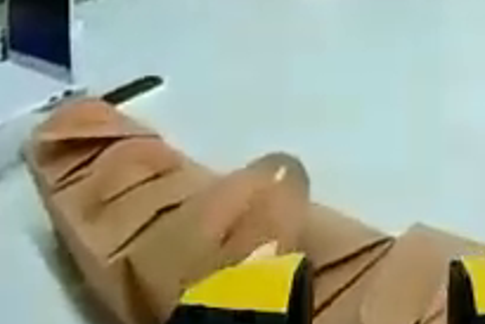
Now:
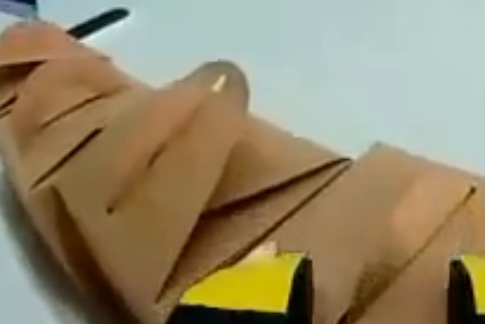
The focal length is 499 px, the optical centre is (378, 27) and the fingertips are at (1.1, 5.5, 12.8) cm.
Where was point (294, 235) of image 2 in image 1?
[354, 304]
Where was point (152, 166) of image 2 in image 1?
[224, 246]
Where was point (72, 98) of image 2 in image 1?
[134, 176]
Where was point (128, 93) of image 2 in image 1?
[185, 172]
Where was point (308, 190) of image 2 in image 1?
[361, 265]
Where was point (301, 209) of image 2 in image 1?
[356, 281]
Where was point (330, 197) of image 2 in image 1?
[379, 270]
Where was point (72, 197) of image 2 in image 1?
[144, 271]
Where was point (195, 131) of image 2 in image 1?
[263, 216]
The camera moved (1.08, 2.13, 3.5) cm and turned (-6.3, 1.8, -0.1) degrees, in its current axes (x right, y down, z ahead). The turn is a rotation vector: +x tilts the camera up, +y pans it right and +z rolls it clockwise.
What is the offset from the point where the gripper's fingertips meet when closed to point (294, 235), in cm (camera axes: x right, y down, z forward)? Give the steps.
Match in image 1: (354, 304)
Lens distortion: large, but it mostly cancels out here
With the camera's turn undone = (354, 304) rotated by (6.3, -1.8, 0.1) degrees = (339, 236)
Disparity in x = 339 - 294 = 45 px
Pixels from centre = 339 - 378 = -39 px
Depth = (focal length * move right - pixels from centre * move ahead) / disparity = (499 * 1.08 - (-39) * 3.5) / 45 = (538.92 - (-136.5)) / 45 = 675.42 / 45 = 15.0 cm
Right of the camera ~ -2.7 cm
Down from the camera ~ 6.8 cm
Offset = (right, down, depth) - fingertips = (-2.7, 6.8, 15.0) - (1.1, 5.5, 12.8) = (-3.8, 1.3, 2.2) cm
Between the fingers? no
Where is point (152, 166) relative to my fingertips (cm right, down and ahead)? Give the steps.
Match in image 1: (224, 246)
Lens distortion: too large to triangulate
Depth ~ 16.2 cm
Right of the camera ~ -8.2 cm
Down from the camera ~ 5.1 cm
Offset = (right, down, depth) - fingertips = (-8.2, 5.1, 16.2) - (1.1, 5.5, 12.8) = (-9.3, -0.4, 3.4) cm
Between the fingers? no
